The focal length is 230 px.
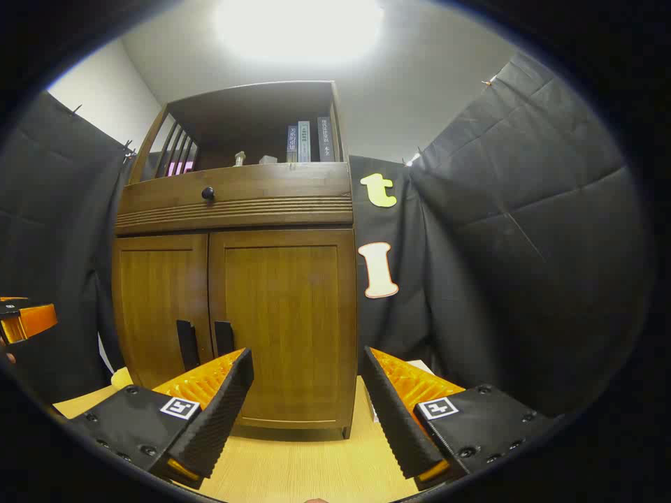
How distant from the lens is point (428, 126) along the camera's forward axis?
1.409m

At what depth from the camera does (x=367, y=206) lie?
1283 millimetres

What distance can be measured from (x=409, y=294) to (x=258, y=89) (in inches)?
49.99

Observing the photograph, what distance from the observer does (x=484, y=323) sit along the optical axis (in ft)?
2.429

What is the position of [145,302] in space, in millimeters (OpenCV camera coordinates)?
(-390, 121, 331)

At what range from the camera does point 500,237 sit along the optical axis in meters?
0.667

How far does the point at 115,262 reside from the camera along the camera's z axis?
0.324 meters

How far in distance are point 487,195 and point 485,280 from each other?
0.381 metres

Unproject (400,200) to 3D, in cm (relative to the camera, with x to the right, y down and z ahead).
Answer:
(41.2, -35.5, 132.7)

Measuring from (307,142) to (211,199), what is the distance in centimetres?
36.4

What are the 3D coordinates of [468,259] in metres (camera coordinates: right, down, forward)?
(0.586, 0.036, 0.861)

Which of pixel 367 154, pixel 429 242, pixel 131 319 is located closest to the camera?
pixel 131 319

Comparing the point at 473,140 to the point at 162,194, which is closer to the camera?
the point at 162,194

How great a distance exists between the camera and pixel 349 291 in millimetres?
387

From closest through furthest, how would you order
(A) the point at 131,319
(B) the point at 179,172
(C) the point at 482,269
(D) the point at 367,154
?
1. (A) the point at 131,319
2. (B) the point at 179,172
3. (C) the point at 482,269
4. (D) the point at 367,154

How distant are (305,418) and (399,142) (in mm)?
1859

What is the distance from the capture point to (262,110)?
62.2 centimetres

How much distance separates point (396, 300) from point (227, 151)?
1.165m

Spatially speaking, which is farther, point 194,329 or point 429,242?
point 429,242

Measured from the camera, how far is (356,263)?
396 millimetres

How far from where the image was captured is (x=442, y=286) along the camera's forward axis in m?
1.009

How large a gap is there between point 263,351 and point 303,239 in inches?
9.70

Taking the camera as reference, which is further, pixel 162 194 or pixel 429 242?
pixel 429 242
